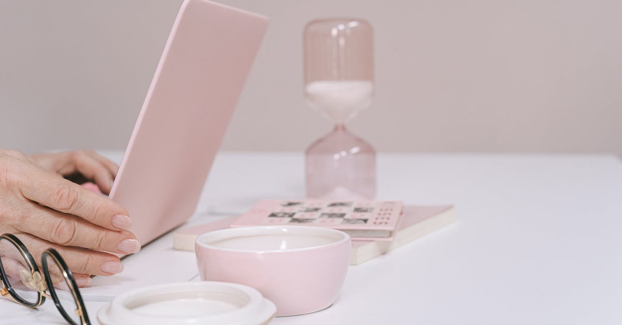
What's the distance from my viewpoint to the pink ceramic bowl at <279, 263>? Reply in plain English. Maybe 71.7 centimetres.
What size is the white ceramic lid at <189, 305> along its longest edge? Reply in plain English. Looks like 11.3 centimetres.
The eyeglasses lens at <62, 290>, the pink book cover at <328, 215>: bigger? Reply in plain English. The pink book cover, I'd say.
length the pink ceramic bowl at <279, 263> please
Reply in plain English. 10.8 centimetres end to end.
